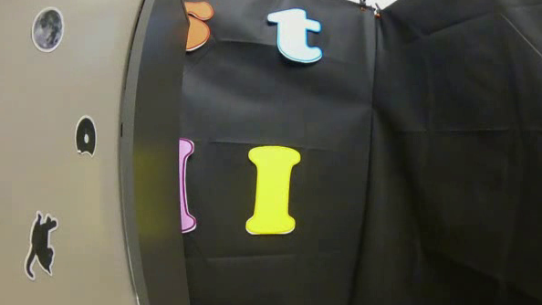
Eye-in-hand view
Checking: how far is the surface at (x=381, y=160) from my camera right now? In centimetres, please. Digits only.
94.5
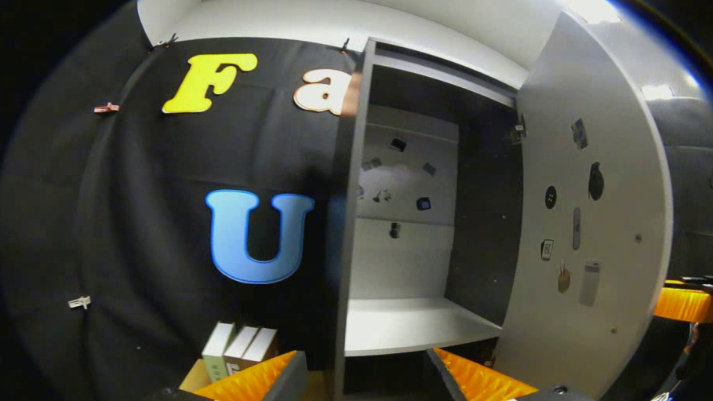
Checking: how far is the surface at (x=427, y=329) from my camera right now? In centimetres, please. Digits only.
43.1
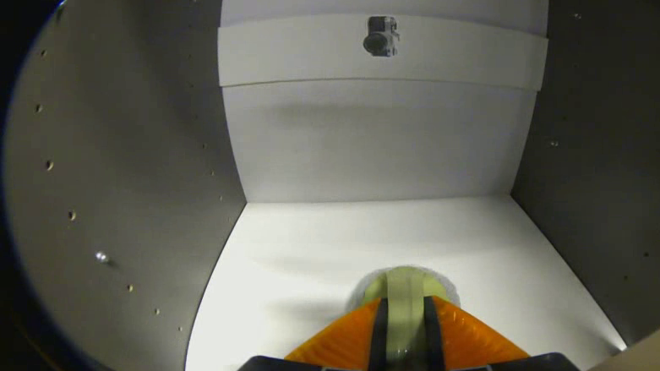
Checking: how far is the surface at (x=575, y=122) from my camera right now? In centimetres, please. Digits only.
17.1
